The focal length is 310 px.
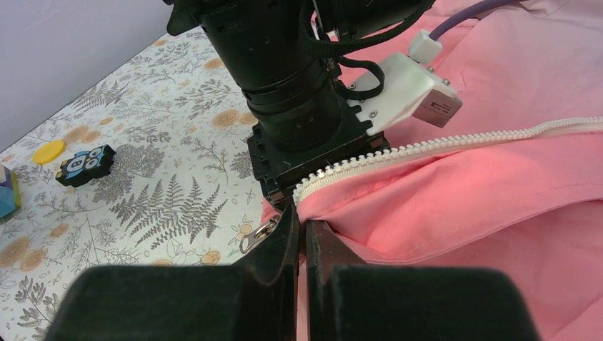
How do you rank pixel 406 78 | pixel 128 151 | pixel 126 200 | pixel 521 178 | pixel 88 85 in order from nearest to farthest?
pixel 521 178 < pixel 406 78 < pixel 126 200 < pixel 128 151 < pixel 88 85

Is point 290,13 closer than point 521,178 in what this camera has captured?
No

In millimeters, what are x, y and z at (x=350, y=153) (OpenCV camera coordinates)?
(34, -11, 212)

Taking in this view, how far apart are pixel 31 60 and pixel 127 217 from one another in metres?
0.506

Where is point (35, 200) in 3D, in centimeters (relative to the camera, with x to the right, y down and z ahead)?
(-36.8, 4.2, 42.6)

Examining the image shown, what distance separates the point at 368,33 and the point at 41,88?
0.758m

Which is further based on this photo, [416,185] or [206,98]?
[206,98]

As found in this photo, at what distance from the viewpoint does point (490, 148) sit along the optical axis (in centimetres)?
13.7

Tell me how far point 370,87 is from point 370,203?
13.6 centimetres

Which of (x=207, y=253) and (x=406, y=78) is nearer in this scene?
(x=406, y=78)

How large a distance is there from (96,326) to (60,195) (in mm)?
499

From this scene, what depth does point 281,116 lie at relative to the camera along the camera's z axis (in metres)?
0.190

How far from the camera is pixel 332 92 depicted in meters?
0.203

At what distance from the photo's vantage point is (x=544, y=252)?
0.652 feet

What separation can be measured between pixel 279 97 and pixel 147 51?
2.120 ft

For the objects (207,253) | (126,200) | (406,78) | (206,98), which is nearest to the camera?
(406,78)

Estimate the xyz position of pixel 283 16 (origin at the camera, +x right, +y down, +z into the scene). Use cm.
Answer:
(-0.9, -7.7, 15.4)

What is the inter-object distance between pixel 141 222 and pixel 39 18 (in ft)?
1.841

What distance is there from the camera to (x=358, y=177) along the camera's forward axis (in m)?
0.122

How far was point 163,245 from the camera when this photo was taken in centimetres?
32.7

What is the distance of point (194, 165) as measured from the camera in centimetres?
39.8

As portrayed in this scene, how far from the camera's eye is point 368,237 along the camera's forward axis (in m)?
0.131

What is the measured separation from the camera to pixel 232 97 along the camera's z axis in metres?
0.484
